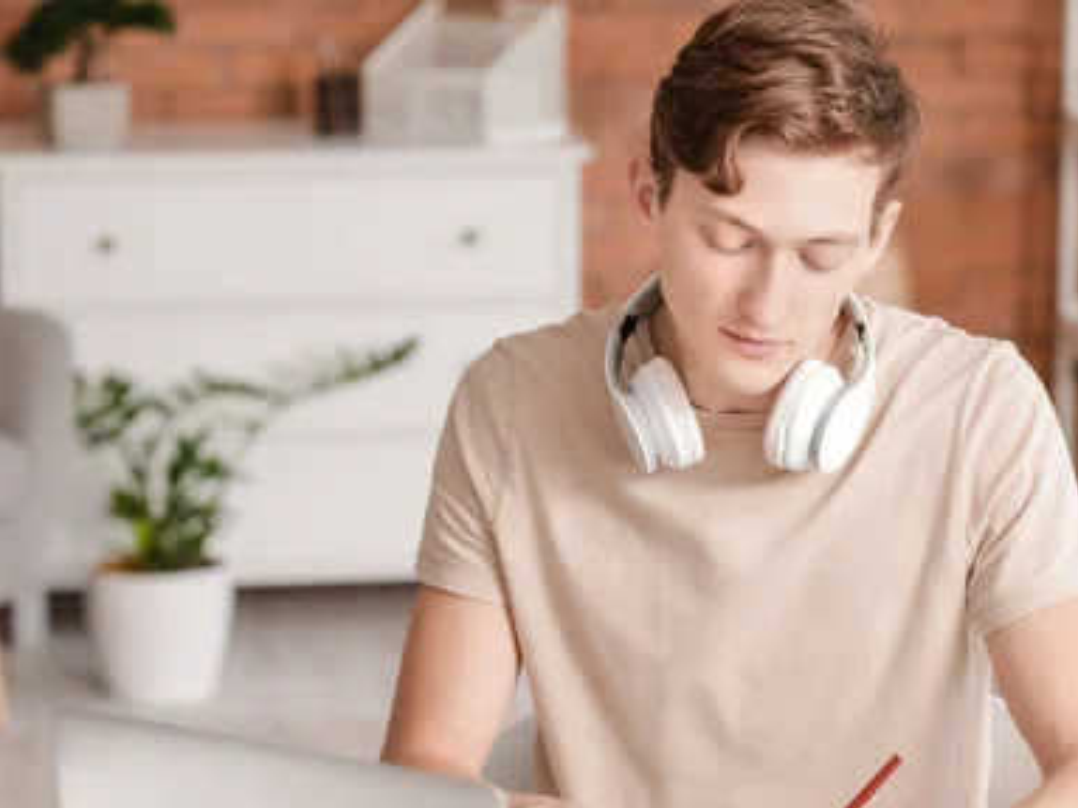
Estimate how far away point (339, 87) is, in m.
4.527
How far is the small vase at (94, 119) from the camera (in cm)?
431.6
